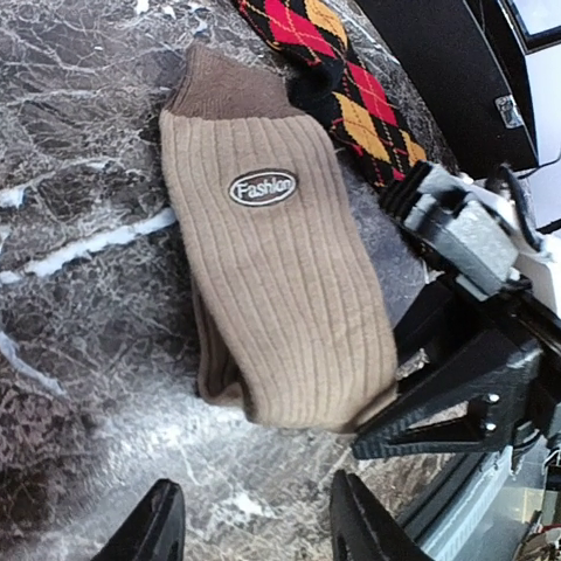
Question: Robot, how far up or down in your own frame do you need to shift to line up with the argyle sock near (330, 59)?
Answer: 11.8 centimetres up

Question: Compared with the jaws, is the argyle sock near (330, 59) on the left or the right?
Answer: right

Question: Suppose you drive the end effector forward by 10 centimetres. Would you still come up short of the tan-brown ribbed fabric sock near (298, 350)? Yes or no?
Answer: no

